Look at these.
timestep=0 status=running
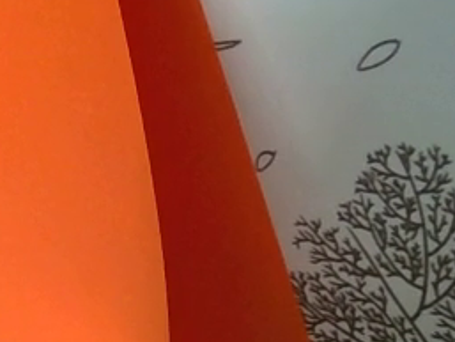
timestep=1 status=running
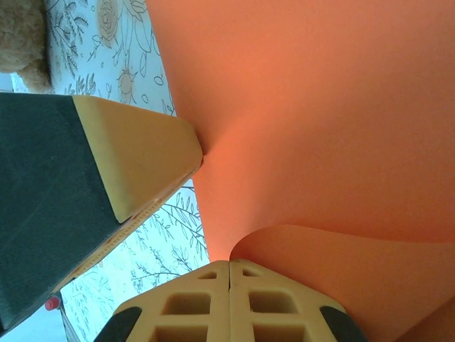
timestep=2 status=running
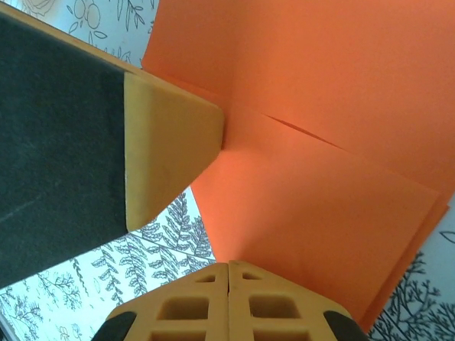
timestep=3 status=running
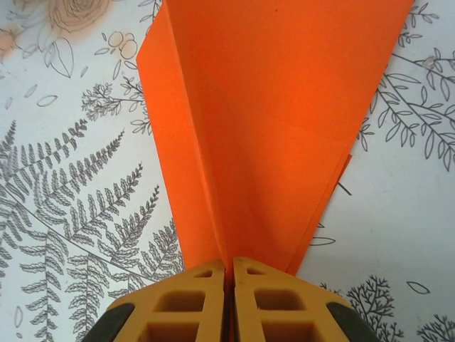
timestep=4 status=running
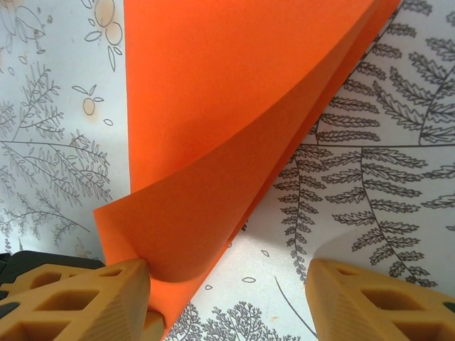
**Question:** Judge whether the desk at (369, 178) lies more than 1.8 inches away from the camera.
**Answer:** yes

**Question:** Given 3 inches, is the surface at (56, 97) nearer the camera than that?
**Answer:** no

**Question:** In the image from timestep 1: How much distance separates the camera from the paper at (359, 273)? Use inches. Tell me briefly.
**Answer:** It's about 2.5 inches away.

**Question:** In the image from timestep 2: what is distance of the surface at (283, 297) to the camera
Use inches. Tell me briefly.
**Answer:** The surface at (283, 297) sits about 2.8 inches away.

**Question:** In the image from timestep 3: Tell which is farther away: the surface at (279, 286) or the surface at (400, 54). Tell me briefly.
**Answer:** The surface at (400, 54) is farther.

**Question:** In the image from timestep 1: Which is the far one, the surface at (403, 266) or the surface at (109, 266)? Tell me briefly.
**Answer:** The surface at (109, 266), by depth.

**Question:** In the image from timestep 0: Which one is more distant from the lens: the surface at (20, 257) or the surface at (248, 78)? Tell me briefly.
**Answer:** the surface at (20, 257)

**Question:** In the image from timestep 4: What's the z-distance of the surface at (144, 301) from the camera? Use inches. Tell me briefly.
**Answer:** Close to 3.5 inches.

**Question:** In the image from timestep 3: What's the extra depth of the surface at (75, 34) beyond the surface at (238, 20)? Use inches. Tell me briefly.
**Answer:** Around 1.3 inches deeper.

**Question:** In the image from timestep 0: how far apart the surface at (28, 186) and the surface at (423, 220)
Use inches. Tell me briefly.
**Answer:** My estimate is 2.7 inches.

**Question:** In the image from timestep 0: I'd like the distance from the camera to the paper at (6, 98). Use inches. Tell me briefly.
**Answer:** Roughly 4.6 inches from the viewpoint.

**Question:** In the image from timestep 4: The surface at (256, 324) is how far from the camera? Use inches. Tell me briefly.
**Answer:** Roughly 4.3 inches from the viewpoint.

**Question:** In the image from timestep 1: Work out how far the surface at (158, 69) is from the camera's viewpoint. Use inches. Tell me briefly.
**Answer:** I'd say 4.6 inches.

